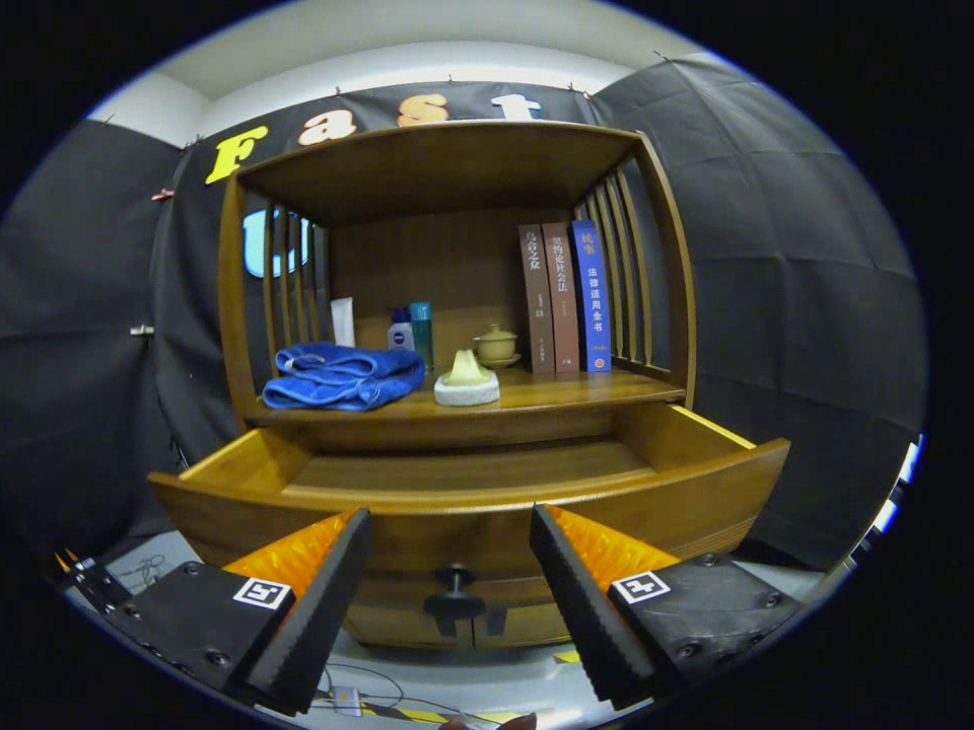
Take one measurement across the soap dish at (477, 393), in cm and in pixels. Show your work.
True size ≈ 6.9 cm
Edges: (434, 391), (498, 388)
Size in the image = √((498 − 434)² + (391 − 388)²) = 64 px
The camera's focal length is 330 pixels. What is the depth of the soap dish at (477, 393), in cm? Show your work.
Distance from the camera = focal length × true size / size in the image = 330 × 6.9 / 64 = 35.6 cm
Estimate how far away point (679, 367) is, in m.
0.313
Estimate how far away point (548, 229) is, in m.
0.456
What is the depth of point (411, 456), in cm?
47.0
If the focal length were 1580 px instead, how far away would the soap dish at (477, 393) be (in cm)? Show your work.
Distance from the camera = focal length × true size / size in the image = 1580 × 6.9 / 64 = 170.3 cm
